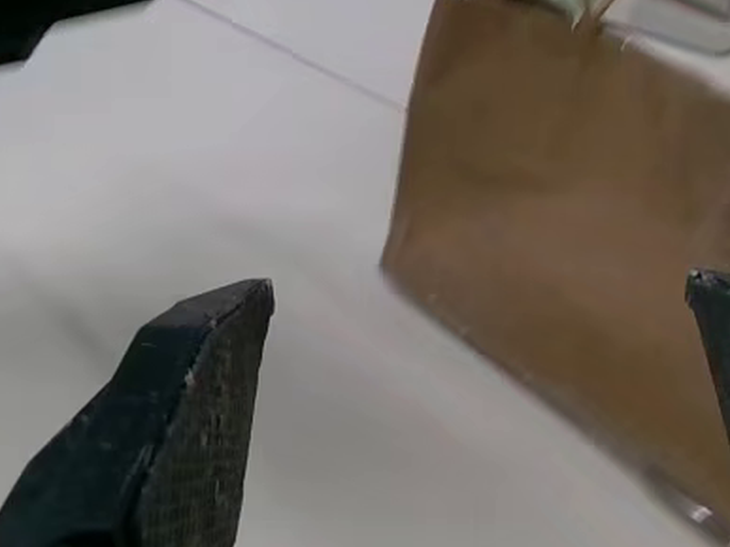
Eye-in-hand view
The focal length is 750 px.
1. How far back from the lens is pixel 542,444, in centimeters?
28.4 cm
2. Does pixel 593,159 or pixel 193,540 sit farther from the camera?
pixel 593,159
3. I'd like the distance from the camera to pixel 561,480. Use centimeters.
27.2 cm
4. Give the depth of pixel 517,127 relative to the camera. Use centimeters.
29.0 cm
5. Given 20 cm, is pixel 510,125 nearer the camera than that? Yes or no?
no
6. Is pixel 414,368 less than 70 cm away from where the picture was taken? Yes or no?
yes
